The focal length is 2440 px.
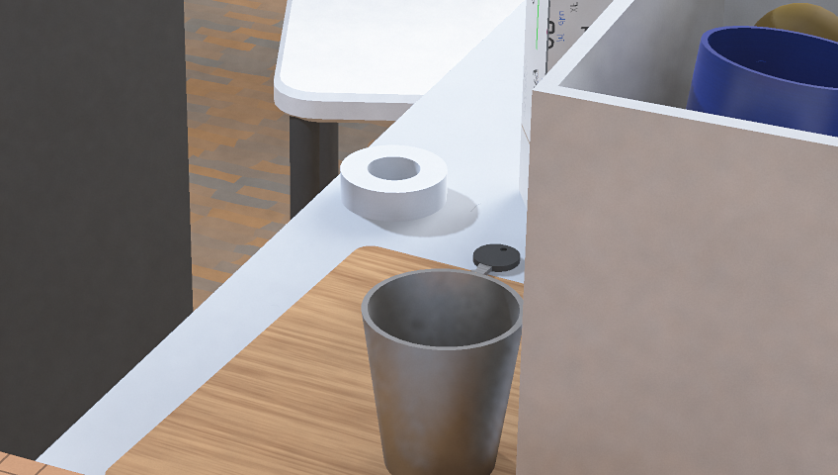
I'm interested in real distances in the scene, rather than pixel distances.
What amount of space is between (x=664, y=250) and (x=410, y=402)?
0.154 meters

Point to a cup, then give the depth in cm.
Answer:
(436, 385), 115.2 cm

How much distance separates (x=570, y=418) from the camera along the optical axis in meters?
1.145

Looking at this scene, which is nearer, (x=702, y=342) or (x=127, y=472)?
(x=702, y=342)

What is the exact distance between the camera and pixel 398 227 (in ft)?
4.706

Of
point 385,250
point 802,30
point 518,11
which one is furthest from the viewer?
point 518,11

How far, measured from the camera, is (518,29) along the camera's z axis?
1.698m

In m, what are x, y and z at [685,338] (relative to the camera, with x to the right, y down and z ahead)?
(0.120, 0.046, 1.102)

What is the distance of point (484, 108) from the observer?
158.2 centimetres

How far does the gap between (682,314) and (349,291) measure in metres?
0.310

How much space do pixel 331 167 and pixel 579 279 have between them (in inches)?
63.26

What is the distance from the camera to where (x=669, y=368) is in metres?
1.112

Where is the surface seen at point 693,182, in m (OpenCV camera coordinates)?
(0.120, -0.024, 1.066)

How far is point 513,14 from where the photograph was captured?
5.648 ft

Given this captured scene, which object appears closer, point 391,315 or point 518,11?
point 391,315

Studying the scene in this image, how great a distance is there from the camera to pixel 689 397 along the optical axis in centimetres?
111.5

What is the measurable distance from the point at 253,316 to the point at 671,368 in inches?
12.08

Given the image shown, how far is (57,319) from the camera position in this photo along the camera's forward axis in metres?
1.871
